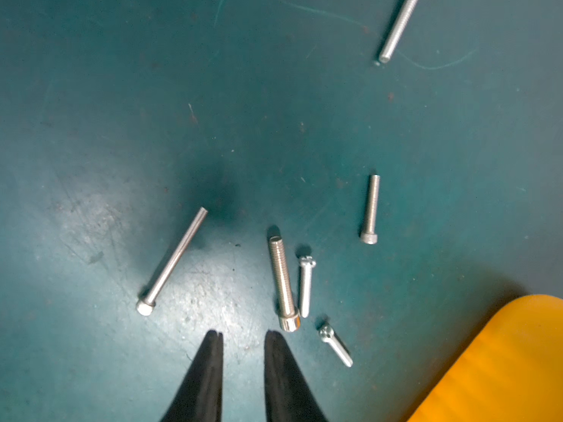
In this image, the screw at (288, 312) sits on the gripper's right.
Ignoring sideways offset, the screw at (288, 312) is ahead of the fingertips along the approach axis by 3.5 cm.
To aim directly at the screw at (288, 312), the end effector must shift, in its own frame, down.
